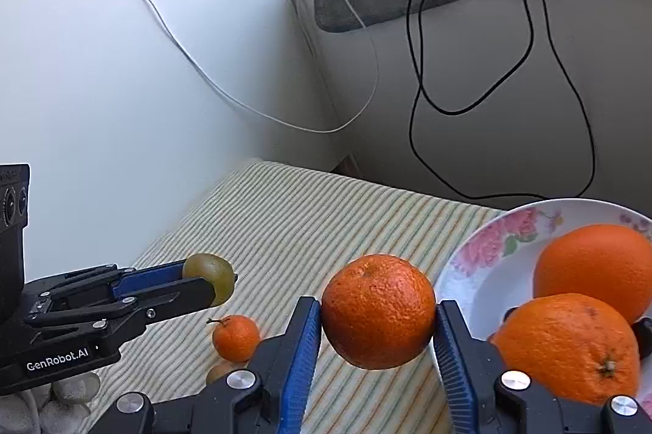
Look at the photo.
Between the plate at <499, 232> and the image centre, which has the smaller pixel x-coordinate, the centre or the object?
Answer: The centre
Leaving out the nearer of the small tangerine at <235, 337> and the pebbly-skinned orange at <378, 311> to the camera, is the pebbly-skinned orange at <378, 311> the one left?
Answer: No
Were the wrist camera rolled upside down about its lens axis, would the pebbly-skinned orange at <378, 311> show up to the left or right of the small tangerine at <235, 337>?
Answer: Left
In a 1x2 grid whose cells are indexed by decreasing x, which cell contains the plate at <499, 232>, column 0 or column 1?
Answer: Column 0
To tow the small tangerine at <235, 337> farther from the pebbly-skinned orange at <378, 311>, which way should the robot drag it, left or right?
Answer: Left
